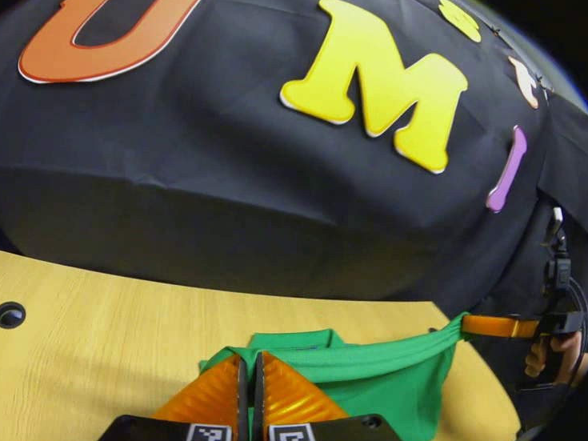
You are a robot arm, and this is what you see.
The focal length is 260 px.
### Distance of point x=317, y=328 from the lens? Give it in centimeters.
39.1 centimeters

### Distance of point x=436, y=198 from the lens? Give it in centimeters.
44.8 centimeters

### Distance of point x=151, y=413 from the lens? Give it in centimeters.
15.1 centimeters

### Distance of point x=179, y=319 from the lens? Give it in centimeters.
29.8 centimeters

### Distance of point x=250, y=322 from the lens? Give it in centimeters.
34.9 centimeters

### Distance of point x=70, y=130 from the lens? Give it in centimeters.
21.4 centimeters

